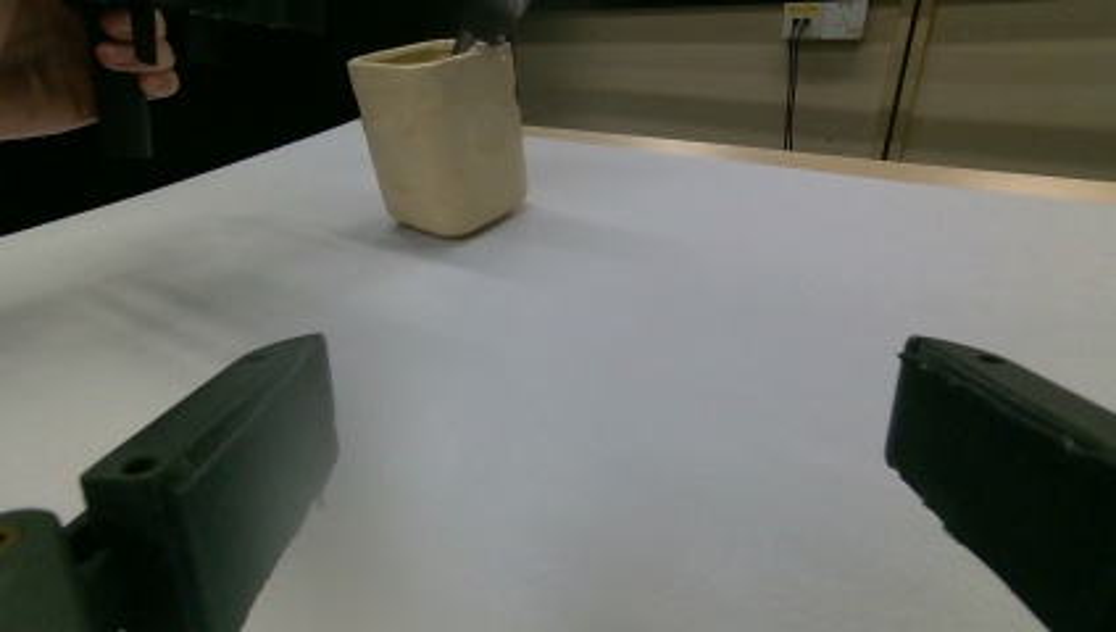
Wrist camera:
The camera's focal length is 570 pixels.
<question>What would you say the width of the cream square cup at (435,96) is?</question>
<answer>Close to 9.5 cm.</answer>
